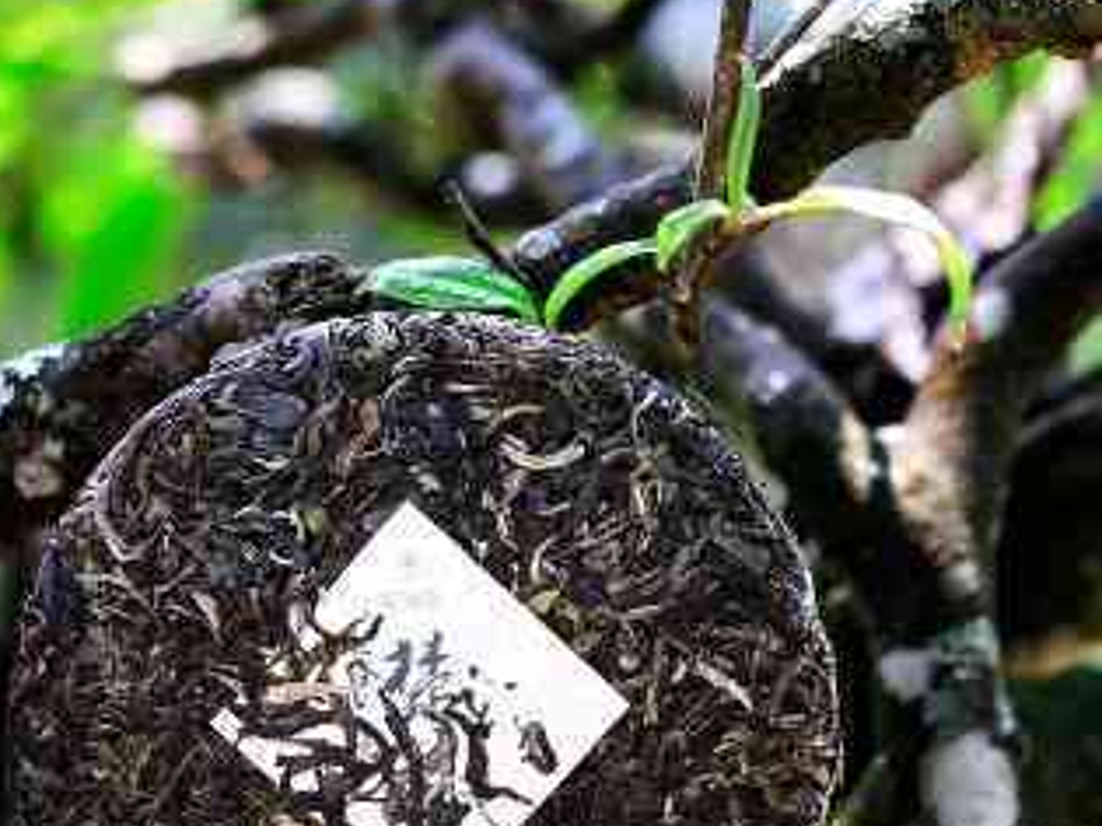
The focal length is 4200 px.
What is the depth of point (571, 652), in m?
0.983
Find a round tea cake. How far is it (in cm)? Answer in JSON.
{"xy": [421, 722], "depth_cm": 97.4}
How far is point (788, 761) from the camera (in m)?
0.990
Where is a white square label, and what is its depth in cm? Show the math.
Position in the image: (425, 701)
Endpoints: (215, 719), (624, 701)
Size in pixels = √((624 − 215)² + (719 − 701)²) = 409 px
True size ≈ 9.5 cm
Distance = focal length × true size / size in pixels = 4200 × 9.5 / 409 = 97.6 cm
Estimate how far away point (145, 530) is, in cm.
100.7
